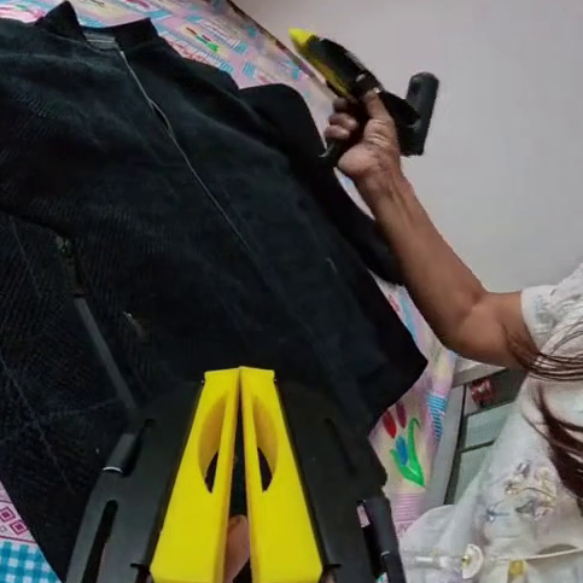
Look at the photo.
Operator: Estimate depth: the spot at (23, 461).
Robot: about 4.4 in
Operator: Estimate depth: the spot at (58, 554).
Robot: about 3.9 in
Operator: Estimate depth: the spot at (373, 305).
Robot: about 16.5 in
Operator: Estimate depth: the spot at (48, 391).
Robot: about 5.4 in
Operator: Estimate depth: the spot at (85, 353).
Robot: about 6.3 in
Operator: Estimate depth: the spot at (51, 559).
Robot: about 3.8 in
